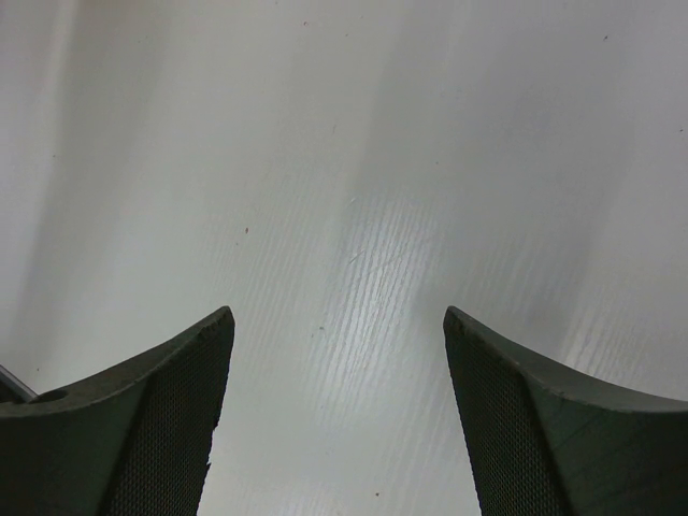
How much distance separates the camera from the spot at <474, 137> (mm)? Answer: 218 millimeters
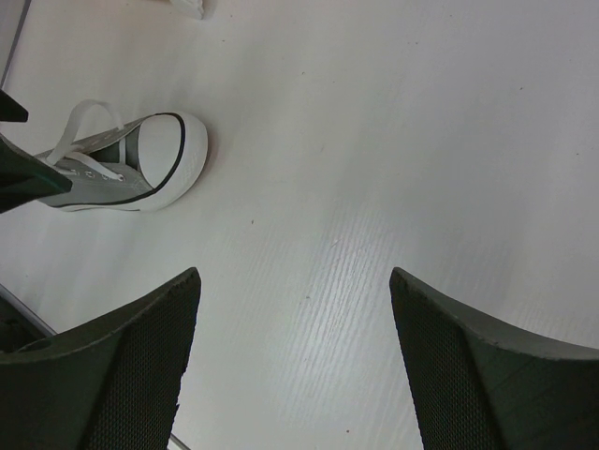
How much distance separates the camera from the spot at <58, 303> (mm)? Answer: 429 millimeters
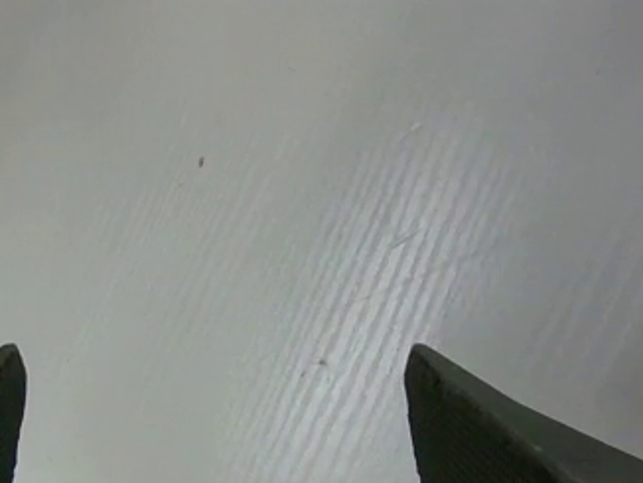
How much distance separates the camera from the spot at <466, 68> (mm)? Answer: 235 millimeters
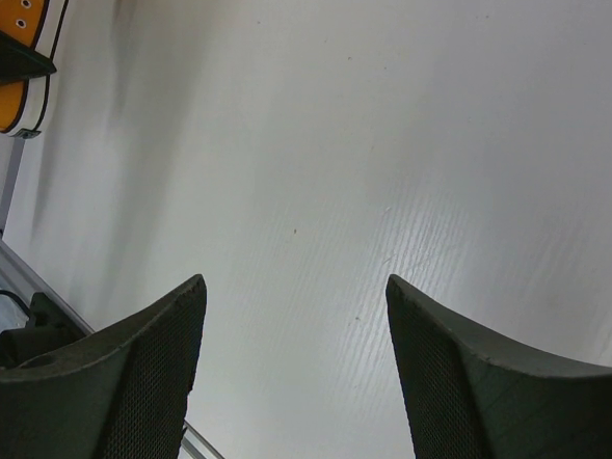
How much distance separates the camera from the spot at <28, 372> (mm)? Answer: 65 millimeters
